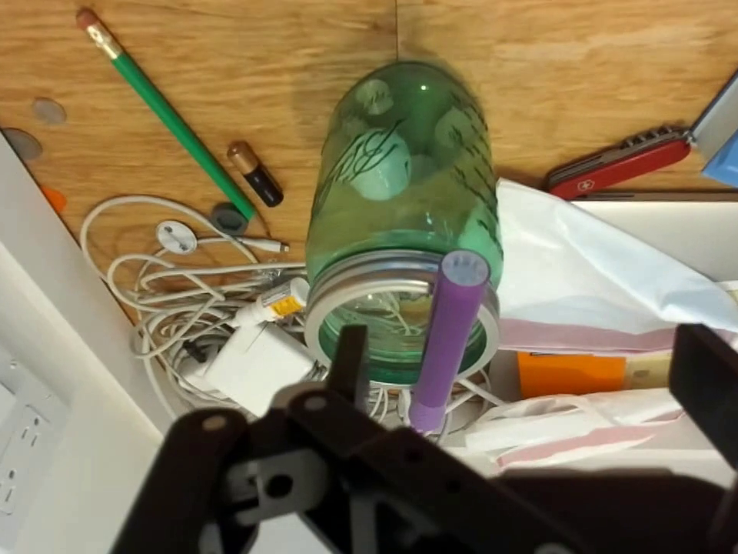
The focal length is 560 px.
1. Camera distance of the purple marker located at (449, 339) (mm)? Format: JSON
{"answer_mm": 210}
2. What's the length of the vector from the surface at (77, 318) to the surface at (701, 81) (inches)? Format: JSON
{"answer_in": 18.8}
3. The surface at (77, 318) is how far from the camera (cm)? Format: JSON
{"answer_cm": 47.4}
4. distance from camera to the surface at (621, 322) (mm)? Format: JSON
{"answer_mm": 422}
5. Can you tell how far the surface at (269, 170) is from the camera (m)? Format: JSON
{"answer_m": 0.394}
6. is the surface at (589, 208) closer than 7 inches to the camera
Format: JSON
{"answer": false}
